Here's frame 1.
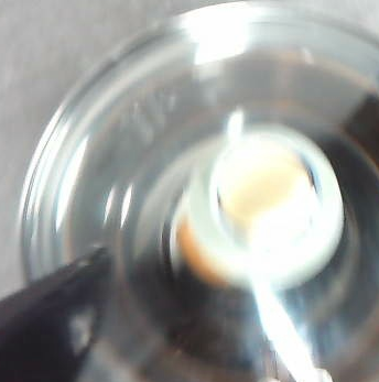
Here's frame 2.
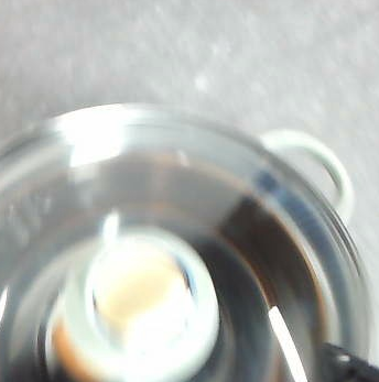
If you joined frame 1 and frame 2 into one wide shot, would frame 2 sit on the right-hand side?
Yes
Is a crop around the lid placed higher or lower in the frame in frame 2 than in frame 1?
Lower
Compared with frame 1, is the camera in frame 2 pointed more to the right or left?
Right
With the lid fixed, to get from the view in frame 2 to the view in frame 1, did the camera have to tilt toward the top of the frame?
No
